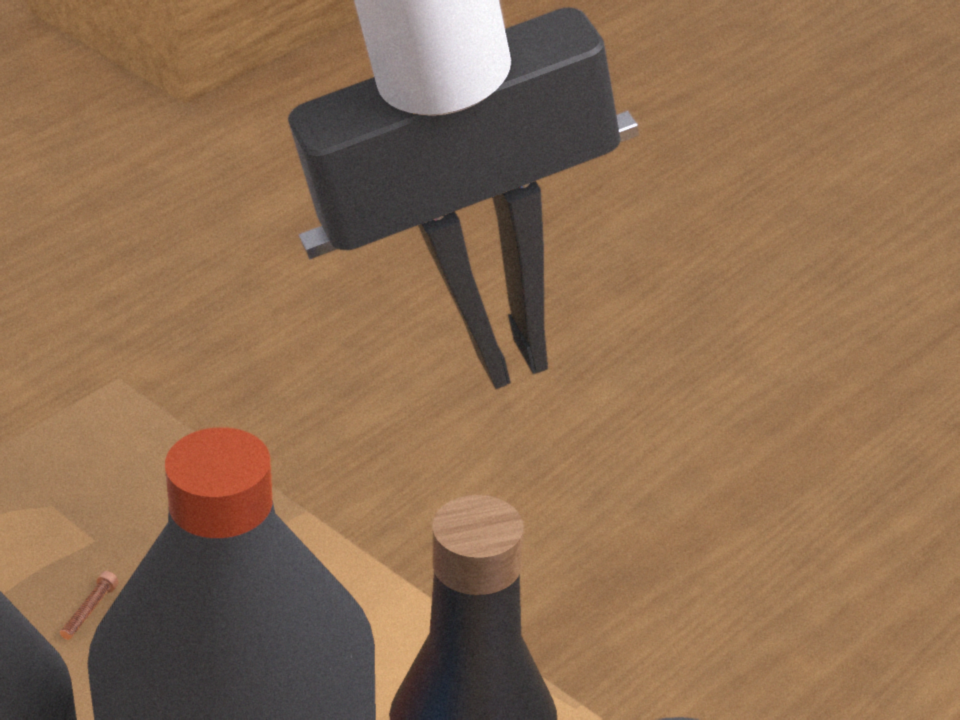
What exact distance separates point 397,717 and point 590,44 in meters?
0.247

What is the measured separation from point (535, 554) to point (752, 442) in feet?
0.939

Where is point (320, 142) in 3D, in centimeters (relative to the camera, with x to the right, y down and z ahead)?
(-5.6, -7.6, 77.8)

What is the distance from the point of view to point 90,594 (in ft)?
3.345

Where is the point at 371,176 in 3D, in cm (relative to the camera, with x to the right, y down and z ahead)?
(-3.8, -6.5, 78.8)

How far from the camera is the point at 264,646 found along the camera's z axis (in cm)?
64.7

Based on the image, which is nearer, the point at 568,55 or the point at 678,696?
the point at 568,55

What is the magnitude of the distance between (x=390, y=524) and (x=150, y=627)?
1.562 metres

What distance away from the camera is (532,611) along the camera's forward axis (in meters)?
2.120

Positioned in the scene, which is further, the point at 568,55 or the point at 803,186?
the point at 803,186

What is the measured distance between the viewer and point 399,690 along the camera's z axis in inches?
31.05

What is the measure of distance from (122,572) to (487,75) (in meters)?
0.376

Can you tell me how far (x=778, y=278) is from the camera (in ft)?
8.335

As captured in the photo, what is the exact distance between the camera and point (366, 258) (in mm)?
2556

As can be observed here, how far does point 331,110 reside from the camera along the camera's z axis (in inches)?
31.09

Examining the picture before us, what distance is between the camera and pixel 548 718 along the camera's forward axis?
782 mm

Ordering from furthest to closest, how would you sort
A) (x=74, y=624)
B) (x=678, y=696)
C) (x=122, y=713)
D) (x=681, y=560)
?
(x=681, y=560)
(x=678, y=696)
(x=74, y=624)
(x=122, y=713)
